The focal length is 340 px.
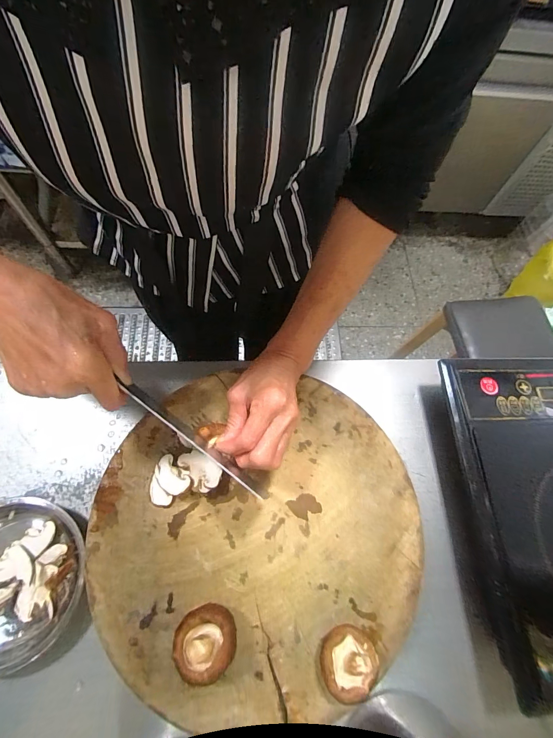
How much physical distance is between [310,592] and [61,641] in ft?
0.82

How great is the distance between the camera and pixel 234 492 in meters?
0.37

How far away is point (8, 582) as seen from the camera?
1.086 feet

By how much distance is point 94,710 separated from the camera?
327 millimetres

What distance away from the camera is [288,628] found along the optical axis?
1.072 feet

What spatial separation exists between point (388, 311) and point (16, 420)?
132.8cm

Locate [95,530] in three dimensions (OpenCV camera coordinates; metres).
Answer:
(-0.183, 0.163, 0.342)

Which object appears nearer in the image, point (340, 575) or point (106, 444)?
point (340, 575)

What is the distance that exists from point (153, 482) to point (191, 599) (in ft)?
0.39

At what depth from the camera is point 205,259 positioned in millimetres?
390

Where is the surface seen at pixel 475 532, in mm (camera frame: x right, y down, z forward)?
(222, 182, 377)

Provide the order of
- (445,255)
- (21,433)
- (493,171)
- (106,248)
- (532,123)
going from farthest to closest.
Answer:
(445,255) > (493,171) > (532,123) > (106,248) > (21,433)

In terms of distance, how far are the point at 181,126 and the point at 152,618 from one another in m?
0.40

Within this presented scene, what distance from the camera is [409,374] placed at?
1.593 feet

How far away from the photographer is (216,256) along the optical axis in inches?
15.22

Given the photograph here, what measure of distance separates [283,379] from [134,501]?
8.01 inches

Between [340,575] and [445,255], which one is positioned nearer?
[340,575]

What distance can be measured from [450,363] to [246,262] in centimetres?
28.2

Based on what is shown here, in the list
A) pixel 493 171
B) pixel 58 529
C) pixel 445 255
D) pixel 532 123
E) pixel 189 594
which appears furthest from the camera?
pixel 445 255

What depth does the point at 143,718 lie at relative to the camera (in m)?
0.32

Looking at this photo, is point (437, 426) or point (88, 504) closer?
point (88, 504)

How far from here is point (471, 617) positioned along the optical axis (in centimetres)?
37.7

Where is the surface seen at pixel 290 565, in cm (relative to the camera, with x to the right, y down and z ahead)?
(1.5, 20.2, 34.7)
